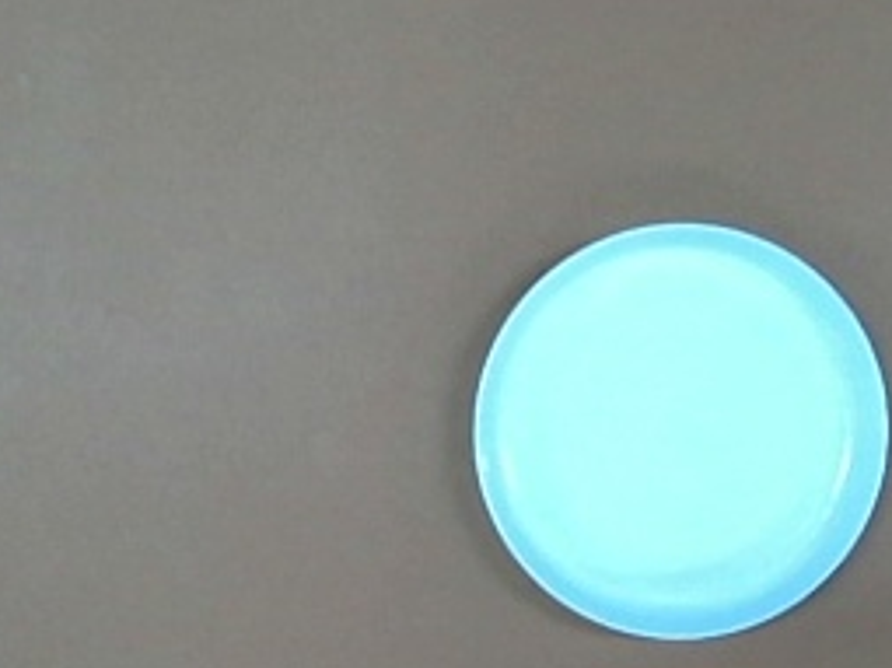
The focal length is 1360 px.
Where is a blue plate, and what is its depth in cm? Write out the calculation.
Location: (680, 414)
Edges: (473, 431), (886, 431)
Span in pixels = 886 - 473 = 413 px
Actual span ≈ 18.6 cm
Depth = focal length * actual span / span in pixels = 1360 * 18.6 / 413 = 61.2 cm
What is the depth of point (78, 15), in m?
0.60
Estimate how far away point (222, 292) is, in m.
0.61
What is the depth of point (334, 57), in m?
0.61
